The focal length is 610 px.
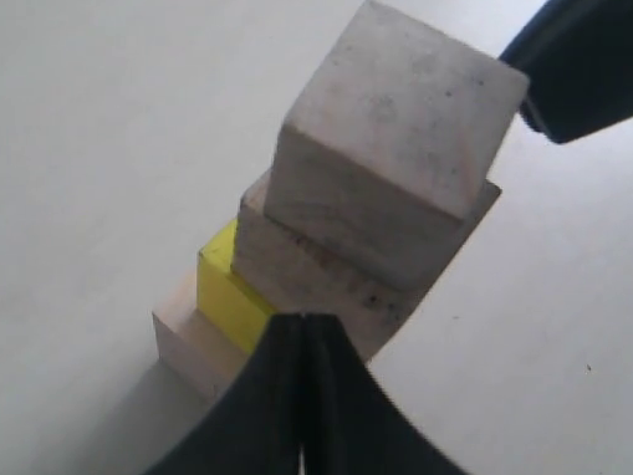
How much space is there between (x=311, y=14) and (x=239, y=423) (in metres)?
0.395

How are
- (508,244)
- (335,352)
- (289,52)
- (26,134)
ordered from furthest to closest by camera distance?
(289,52) → (508,244) → (26,134) → (335,352)

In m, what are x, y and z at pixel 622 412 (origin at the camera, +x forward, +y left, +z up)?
(0.349, -0.167, -0.095)

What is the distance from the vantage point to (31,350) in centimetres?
30.4

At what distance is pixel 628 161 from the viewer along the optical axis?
0.422 meters

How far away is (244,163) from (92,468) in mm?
180

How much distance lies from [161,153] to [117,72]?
67 mm

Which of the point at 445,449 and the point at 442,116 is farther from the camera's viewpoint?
the point at 445,449

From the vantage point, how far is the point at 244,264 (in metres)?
0.177

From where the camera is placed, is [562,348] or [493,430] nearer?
[493,430]

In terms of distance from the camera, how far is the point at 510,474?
0.323 m

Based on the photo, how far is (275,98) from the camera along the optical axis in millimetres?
392

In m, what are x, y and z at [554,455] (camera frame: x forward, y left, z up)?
(0.331, -0.123, -0.112)

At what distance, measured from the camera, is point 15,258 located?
0.321m

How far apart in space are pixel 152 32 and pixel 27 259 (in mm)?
172

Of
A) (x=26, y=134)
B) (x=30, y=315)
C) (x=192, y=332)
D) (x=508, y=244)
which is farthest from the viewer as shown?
(x=508, y=244)

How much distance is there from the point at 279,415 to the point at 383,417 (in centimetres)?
1.4

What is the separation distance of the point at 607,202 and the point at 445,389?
6.83 inches

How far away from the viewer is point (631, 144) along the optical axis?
1.407ft

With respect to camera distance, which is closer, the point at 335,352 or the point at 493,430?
the point at 335,352

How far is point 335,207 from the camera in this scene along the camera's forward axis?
12.7cm

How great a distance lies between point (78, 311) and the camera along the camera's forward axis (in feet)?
1.034

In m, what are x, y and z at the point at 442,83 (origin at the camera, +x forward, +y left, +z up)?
(0.120, -0.025, 0.030)
